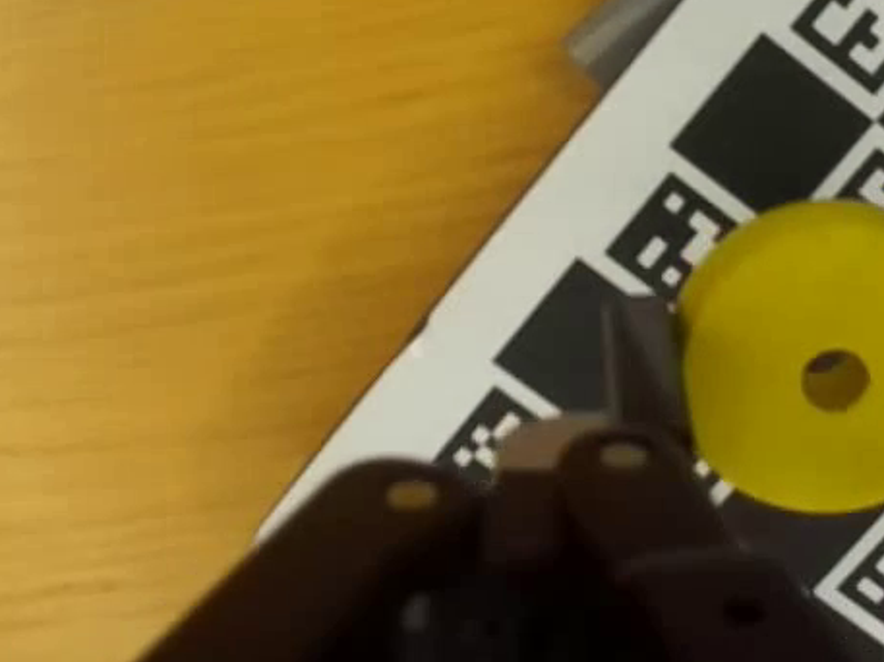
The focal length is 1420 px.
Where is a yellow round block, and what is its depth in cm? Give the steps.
Pixel: (830, 300)
Opposite edges: (827, 204), (845, 509)
Apparent size = √((845 - 827)² + (509 - 204)²) = 306 px
True size ≈ 3.6 cm
Distance from the camera = focal length × true size / apparent size = 1420 × 3.6 / 306 = 16.7 cm
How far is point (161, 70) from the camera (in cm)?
21.6
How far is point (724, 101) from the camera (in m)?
0.192
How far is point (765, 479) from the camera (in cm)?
16.6
